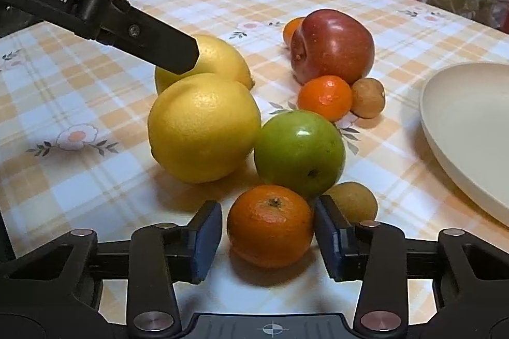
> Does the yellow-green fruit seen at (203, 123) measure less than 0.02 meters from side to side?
No.
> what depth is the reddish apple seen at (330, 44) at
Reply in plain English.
Looking through the camera, the reddish apple seen at (330, 44) is about 25.2 centimeters away.
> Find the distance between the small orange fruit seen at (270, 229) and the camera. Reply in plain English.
From where the picture was taken, the small orange fruit seen at (270, 229) is about 13.0 centimeters away.
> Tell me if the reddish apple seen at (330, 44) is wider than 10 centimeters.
No.
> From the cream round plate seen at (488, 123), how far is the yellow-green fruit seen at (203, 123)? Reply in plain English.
The estimated distance from the yellow-green fruit seen at (203, 123) to the cream round plate seen at (488, 123) is 20.0 centimeters.
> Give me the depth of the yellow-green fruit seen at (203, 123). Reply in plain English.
The z-distance from the camera to the yellow-green fruit seen at (203, 123) is 18.0 centimeters.
